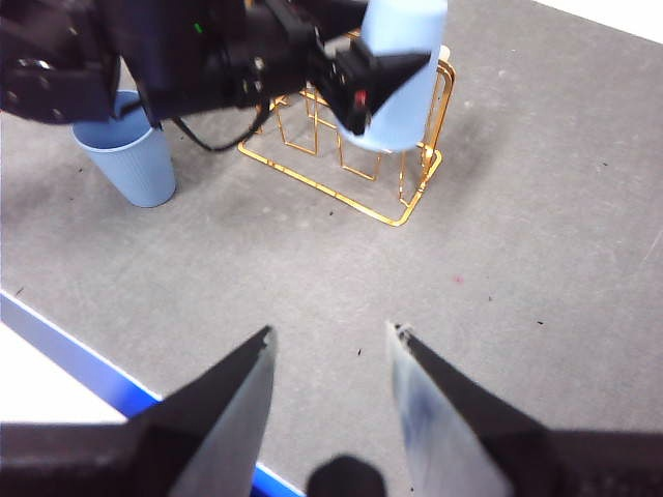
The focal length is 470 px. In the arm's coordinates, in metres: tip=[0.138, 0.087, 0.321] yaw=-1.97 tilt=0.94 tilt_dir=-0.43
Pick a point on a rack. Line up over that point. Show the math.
Rack: pixel (400, 221)
Going straight down, the gripper lands at: (317, 475)
Gap right in the picture ≈ 0.084 m
Gap up in the picture ≈ 0.257 m
Picture right, in the arm's axes = (cos(yaw), sin(yaw)) = (cos(-1.97), sin(-1.97)) = (-0.389, -0.921)
Picture up, in the arm's axes = (-sin(yaw), cos(yaw)) = (0.921, -0.389)
Move = gap right × picture right + gap up × picture up = 0.084 × (-0.389, -0.921) + 0.257 × (0.921, -0.389) = (0.204, -0.177) m
New position = tip + move = (0.138, 0.087) + (0.204, -0.177) = (0.342, -0.090) m
Distance to move = √(0.204² + (-0.177)²) = 0.270 m
Lined up before moving (within 0.02 m)? 0.270 ≥ 0.02, so no
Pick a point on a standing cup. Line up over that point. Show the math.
Standing cup: pixel (133, 155)
Going straight down, the gripper lands at: (317, 475)
Gap right in the picture ≈ -0.184 m
Gap up in the picture ≈ 0.260 m
Picture right, in the arm's axes = (cos(yaw), sin(yaw)) = (cos(-1.97), sin(-1.97)) = (-0.389, -0.921)
Picture up, in the arm's axes = (-sin(yaw), cos(yaw)) = (0.921, -0.389)
Move = gap right × picture right + gap up × picture up = -0.184 × (-0.389, -0.921) + 0.260 × (0.921, -0.389) = (0.311, 0.068) m
New position = tip + move = (0.138, 0.087) + (0.311, 0.068) = (0.449, 0.155) m
Distance to move = √(0.311² + 0.068²) = 0.318 m
Lined up before moving (within 0.02 m)? 0.318 ≥ 0.02, so no
